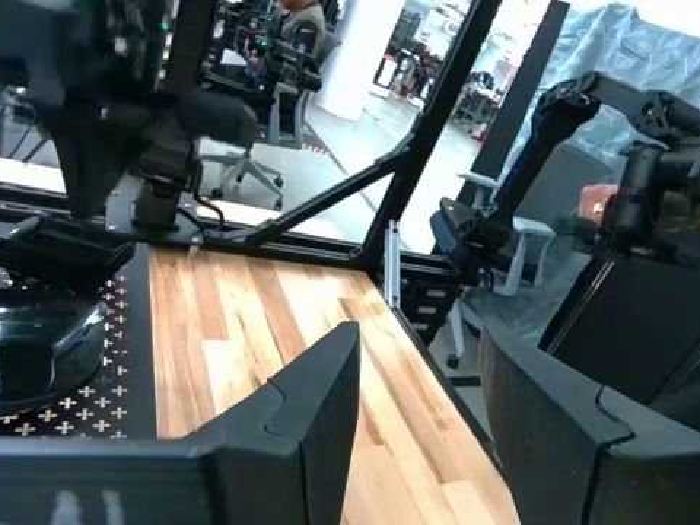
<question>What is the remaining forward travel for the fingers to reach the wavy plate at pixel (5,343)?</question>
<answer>0.107 meters</answer>
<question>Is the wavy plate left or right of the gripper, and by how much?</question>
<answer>left by 0.200 meters</answer>
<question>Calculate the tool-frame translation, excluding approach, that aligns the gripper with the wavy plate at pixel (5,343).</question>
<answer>left by 0.200 meters, then down by 0.059 meters</answer>
